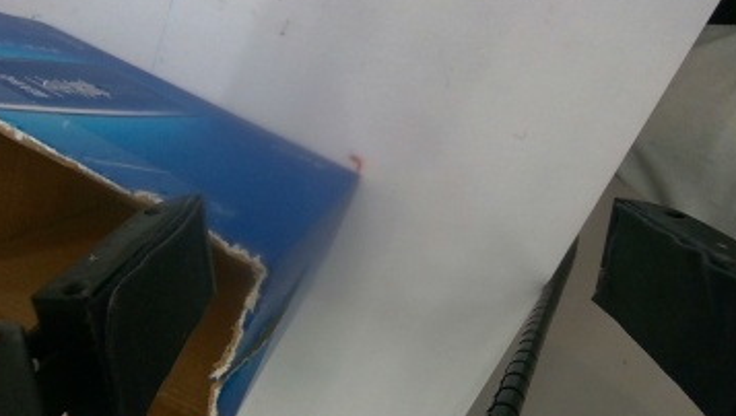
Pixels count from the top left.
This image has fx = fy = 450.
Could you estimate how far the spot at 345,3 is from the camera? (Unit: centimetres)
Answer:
26.9 cm
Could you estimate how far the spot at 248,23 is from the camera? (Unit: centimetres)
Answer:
27.9 cm
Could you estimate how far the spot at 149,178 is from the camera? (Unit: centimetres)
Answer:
15.0 cm
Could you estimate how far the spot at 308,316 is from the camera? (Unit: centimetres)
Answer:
32.2 cm
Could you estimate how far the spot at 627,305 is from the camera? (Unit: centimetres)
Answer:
9.1 cm
